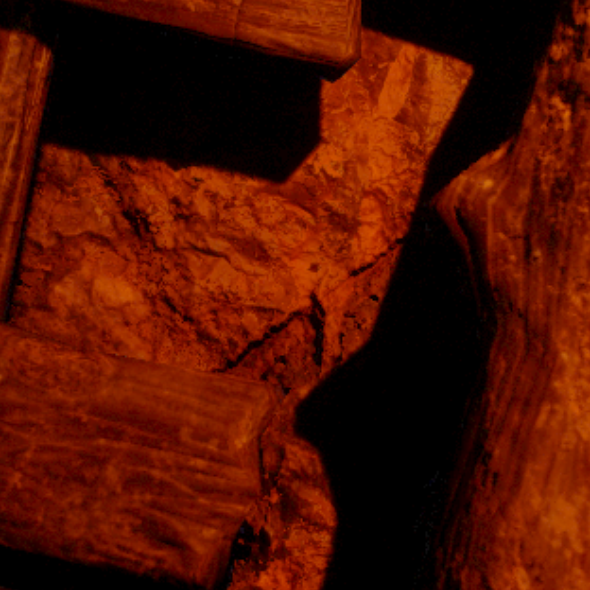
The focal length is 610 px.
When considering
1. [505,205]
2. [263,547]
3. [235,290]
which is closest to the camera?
[505,205]

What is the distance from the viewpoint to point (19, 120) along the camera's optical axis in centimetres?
99

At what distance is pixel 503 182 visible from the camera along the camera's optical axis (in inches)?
23.3

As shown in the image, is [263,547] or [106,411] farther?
[263,547]

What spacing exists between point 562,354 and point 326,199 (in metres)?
0.64

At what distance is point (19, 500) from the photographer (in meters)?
0.78

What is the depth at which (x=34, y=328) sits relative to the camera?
119cm

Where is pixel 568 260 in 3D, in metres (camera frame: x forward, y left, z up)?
(0.52, -0.25, 0.03)

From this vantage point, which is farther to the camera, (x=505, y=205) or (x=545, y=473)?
(x=505, y=205)

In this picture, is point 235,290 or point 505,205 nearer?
point 505,205

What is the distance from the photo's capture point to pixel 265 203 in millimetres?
1113

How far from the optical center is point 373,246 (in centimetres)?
107

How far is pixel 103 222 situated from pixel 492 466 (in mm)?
897

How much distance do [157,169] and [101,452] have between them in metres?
0.56

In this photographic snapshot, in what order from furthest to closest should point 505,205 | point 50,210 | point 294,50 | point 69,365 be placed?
1. point 50,210
2. point 294,50
3. point 69,365
4. point 505,205

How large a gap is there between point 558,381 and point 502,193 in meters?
0.20

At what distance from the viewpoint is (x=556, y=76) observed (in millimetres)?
576

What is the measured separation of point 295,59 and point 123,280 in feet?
1.73

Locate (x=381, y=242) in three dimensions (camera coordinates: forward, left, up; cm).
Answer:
(107, -16, 9)

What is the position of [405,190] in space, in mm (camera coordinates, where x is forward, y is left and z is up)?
(1071, -205, 191)

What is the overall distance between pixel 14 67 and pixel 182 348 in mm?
516

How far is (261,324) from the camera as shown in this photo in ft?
3.61

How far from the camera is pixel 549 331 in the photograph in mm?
529
